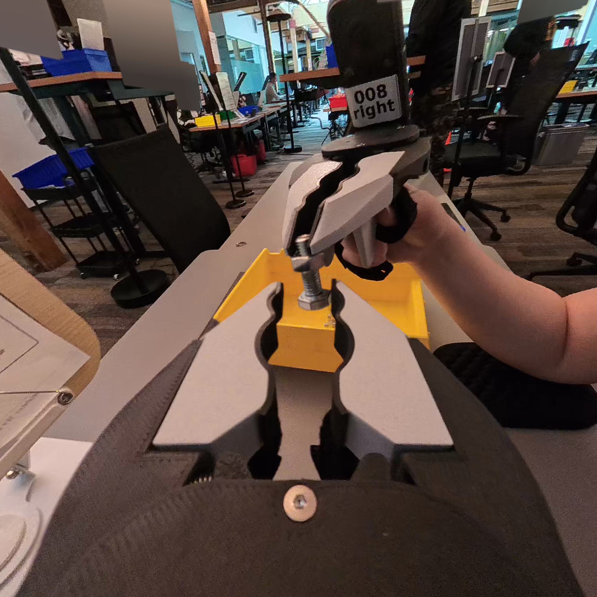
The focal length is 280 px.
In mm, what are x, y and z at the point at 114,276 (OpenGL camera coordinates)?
(-1415, 164, -2224)

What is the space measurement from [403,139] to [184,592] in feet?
0.736

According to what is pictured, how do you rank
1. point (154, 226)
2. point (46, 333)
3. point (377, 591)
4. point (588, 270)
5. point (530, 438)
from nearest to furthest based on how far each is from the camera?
point (377, 591) < point (46, 333) < point (530, 438) < point (154, 226) < point (588, 270)

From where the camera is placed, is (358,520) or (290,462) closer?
(358,520)

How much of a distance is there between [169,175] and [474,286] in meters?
1.005

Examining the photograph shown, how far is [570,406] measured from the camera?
0.314 meters

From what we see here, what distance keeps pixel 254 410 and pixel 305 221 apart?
10.6cm

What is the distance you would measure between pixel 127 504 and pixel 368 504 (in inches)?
1.80

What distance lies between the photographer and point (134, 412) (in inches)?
2.81

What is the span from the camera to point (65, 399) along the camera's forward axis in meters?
0.261

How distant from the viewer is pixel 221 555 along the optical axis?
0.043 metres

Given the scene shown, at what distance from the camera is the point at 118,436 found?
66mm

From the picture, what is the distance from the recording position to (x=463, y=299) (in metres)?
0.315

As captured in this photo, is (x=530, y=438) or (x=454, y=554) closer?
(x=454, y=554)

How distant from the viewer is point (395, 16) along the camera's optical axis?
17.3 cm

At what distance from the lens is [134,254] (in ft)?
7.941

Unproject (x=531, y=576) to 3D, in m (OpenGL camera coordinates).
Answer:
(0.037, -0.044, -0.042)

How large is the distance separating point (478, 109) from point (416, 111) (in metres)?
0.622

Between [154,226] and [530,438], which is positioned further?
[154,226]

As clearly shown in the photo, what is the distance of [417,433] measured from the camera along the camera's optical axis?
63 millimetres

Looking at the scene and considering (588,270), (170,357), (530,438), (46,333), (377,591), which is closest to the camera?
(377,591)

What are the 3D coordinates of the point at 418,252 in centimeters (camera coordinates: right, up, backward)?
(11.7, 4.4, -27.0)

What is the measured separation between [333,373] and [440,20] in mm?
1929
